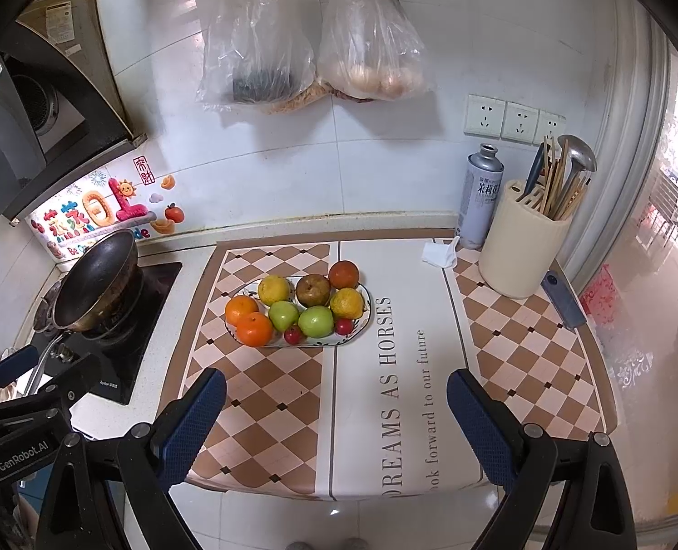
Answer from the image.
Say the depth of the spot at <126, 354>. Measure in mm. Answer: 489
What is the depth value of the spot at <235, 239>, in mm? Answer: 711
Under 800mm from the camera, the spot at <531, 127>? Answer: yes
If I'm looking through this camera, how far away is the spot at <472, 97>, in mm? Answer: 426
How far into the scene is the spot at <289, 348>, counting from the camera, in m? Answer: 0.486
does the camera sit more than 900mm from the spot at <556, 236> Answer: no
